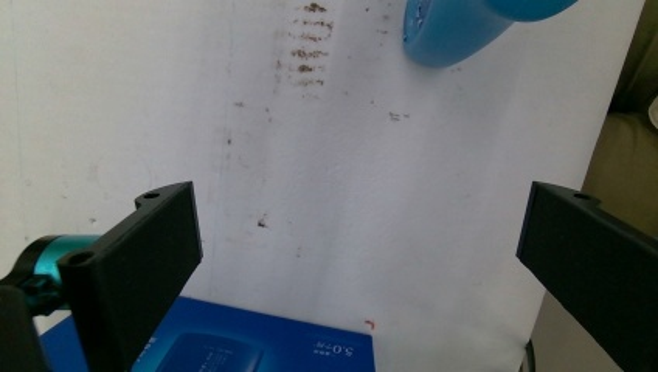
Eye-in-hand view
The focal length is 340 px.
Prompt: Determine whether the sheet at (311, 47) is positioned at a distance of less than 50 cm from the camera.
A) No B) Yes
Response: B

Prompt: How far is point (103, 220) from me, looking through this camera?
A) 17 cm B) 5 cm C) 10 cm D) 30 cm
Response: D

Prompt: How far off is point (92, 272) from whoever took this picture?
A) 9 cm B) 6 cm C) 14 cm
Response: B

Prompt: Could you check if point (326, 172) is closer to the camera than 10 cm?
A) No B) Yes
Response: A

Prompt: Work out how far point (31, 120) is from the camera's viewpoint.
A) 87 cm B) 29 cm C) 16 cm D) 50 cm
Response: B

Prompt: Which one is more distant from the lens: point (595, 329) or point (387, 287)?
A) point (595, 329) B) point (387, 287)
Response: B

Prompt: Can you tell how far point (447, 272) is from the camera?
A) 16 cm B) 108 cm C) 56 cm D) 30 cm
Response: D

